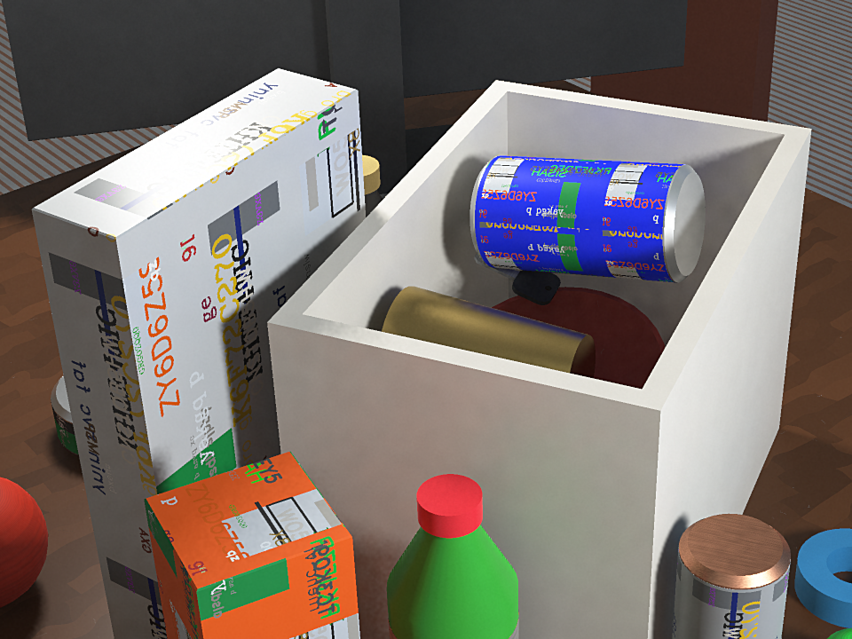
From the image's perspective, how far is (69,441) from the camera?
1.05 metres

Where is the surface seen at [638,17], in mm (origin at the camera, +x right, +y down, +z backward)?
(175, -249, -1316)

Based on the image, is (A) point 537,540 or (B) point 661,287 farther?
(B) point 661,287

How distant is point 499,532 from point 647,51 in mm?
653

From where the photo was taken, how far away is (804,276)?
1.22m

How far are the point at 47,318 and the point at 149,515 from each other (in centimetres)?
52.7

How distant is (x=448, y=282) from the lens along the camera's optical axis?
3.176 ft

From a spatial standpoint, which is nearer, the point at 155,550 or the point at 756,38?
the point at 155,550

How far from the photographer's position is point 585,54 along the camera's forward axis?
132.5 cm

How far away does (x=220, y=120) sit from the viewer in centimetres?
82.5

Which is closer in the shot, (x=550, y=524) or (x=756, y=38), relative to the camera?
(x=550, y=524)

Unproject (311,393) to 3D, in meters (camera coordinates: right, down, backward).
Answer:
(-0.057, 0.037, -0.796)

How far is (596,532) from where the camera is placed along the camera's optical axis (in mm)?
765

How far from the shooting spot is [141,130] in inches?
140.39

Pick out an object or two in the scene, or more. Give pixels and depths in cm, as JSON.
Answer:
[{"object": "key", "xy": [529, 283], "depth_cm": 94.5}, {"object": "box", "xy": [190, 302], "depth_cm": 78.5}]

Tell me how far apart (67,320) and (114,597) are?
18.5 centimetres

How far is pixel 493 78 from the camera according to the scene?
1.32m

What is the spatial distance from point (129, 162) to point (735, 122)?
370mm
